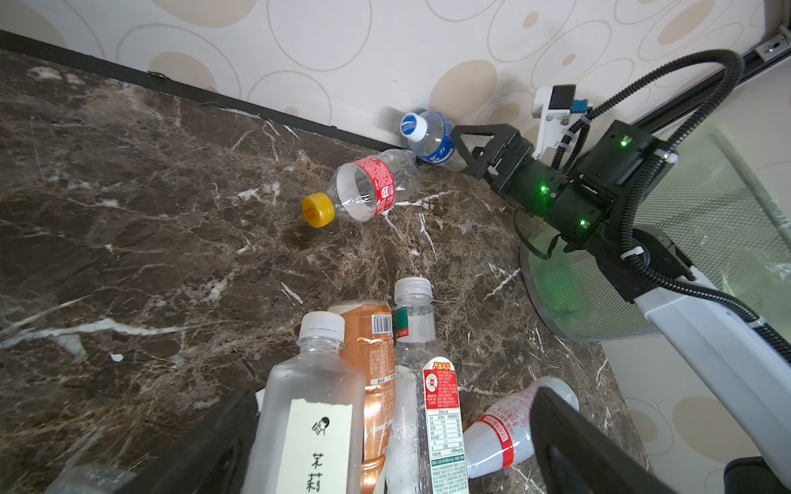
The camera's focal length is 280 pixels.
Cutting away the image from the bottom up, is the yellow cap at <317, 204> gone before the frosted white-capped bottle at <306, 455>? no
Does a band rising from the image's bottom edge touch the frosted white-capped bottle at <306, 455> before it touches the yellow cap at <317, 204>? yes
